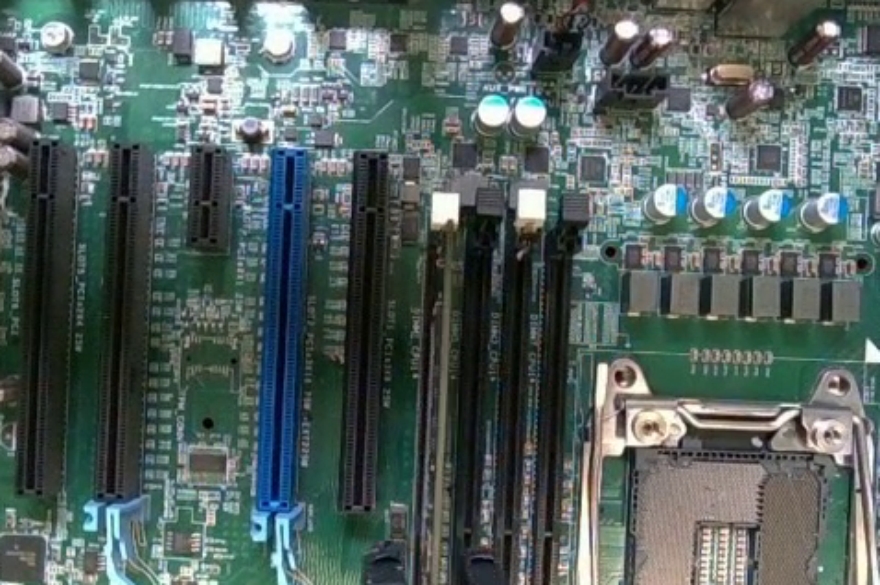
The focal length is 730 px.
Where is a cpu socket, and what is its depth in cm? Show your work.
Pixel: (726, 549)
Edge pixels: (578, 529), (877, 542)
Size in pixels = √((877 - 578)² + (542 - 529)²) = 299 px
Actual size ≈ 7.7 cm
Depth = focal length · actual size / size in pixels = 730 · 7.7 / 299 = 18.8 cm
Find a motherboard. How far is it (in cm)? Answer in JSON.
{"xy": [208, 383], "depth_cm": 18.8}
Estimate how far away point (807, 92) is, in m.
0.187
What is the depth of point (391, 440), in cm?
18.7
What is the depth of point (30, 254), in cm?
18.0
